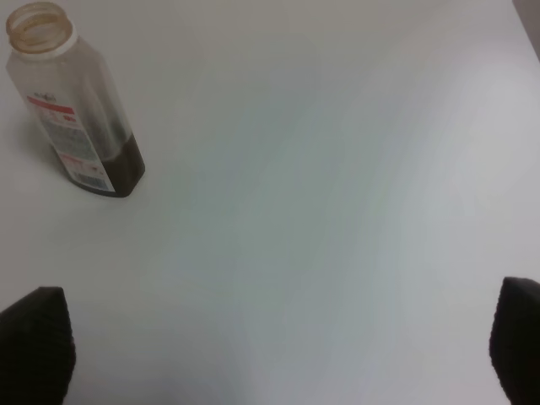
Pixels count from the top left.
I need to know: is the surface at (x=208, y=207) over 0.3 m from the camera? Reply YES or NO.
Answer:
YES.
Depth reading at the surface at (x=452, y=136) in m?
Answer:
Approximately 0.487 m.
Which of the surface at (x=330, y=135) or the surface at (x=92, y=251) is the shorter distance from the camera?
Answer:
The surface at (x=92, y=251).
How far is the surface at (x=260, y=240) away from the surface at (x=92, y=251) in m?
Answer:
Approximately 0.128 m.
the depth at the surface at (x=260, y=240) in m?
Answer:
Approximately 0.407 m.
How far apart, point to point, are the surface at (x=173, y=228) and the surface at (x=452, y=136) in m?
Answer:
Approximately 0.273 m.
